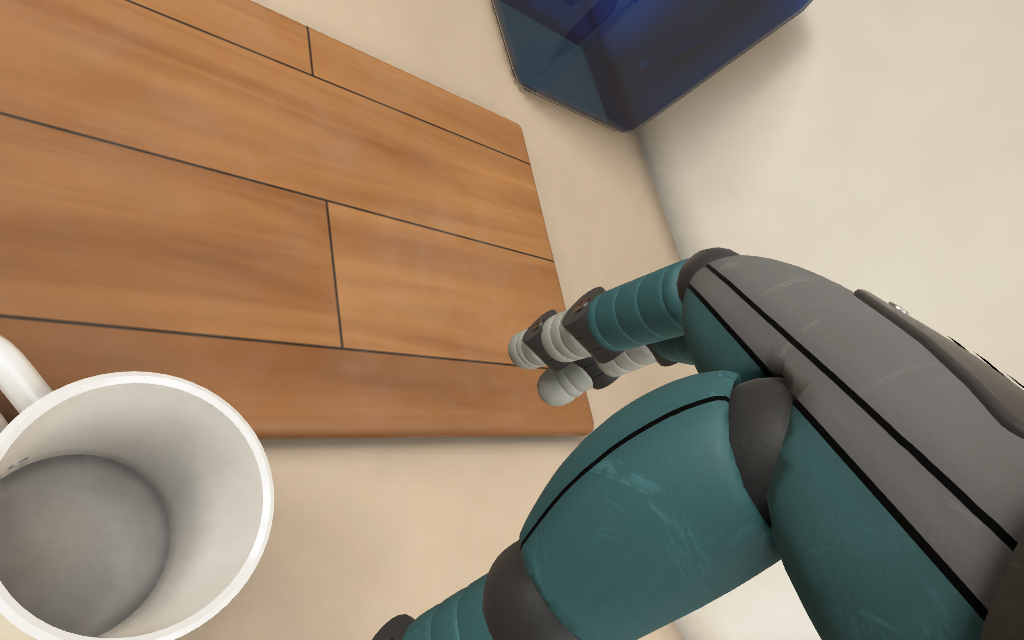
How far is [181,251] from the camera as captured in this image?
1.077 feet

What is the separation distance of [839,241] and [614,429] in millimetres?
659

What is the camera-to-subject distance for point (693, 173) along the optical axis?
772 millimetres

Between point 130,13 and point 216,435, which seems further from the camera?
point 130,13

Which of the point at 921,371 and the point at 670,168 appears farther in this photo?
the point at 670,168

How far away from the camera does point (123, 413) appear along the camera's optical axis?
240mm

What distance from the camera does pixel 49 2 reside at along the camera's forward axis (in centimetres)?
33.2

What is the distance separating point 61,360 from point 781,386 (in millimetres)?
296

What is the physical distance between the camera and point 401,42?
56.0 centimetres

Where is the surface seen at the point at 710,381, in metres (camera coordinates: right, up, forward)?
(0.024, -0.008, 0.080)

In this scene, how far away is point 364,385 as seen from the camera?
1.223ft

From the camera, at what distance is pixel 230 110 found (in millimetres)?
384

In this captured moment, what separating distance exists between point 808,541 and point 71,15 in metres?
0.418

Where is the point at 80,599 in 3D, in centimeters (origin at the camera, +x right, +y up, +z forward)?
(-17.0, -11.0, 25.6)

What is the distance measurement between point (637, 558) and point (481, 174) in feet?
1.580

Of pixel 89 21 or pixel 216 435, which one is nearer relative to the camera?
pixel 216 435

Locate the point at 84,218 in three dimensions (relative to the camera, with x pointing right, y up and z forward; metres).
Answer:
(-0.199, 0.047, 0.302)

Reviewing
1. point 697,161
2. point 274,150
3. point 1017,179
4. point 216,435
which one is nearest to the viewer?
point 216,435

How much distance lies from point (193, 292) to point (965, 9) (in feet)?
2.245

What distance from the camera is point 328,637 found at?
0.321m

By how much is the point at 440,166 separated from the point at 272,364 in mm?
226

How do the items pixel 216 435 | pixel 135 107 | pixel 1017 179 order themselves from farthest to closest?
pixel 1017 179
pixel 135 107
pixel 216 435

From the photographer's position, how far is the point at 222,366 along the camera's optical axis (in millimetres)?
320
